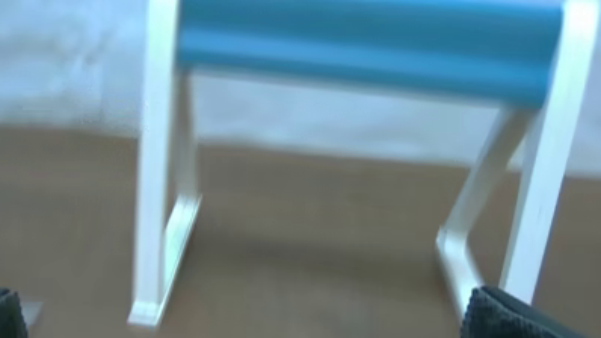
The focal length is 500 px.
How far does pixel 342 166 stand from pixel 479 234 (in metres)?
0.186

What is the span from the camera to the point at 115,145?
0.647m

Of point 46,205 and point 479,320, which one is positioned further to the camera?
point 46,205

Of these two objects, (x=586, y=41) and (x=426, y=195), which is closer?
(x=586, y=41)

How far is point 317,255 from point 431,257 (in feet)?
0.395

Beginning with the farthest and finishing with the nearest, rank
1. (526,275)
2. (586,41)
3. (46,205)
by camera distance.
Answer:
(46,205)
(526,275)
(586,41)

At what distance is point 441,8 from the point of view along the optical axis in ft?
1.099

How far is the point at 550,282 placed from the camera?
1.741 ft

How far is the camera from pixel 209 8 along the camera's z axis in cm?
33.7

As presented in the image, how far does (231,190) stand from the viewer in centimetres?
59.2

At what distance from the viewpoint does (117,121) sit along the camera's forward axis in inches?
26.56

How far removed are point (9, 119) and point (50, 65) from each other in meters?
0.113

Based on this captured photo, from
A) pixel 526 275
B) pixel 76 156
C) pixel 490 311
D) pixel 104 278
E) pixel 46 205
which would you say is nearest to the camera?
pixel 490 311

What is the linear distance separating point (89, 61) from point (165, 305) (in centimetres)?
37.5

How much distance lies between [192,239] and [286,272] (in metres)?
0.103

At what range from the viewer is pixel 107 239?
0.489 metres

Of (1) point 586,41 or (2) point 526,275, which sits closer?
(1) point 586,41

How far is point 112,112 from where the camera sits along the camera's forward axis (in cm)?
66.8

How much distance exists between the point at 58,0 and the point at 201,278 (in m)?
0.407

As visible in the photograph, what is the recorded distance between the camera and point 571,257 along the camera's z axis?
0.570 meters

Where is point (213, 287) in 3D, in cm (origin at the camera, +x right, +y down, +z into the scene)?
(-8.1, 10.9, 45.7)

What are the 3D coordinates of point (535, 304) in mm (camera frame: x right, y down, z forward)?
(218, 126, 499)

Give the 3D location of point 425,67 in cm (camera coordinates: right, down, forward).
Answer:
(8.5, -7.1, 34.9)
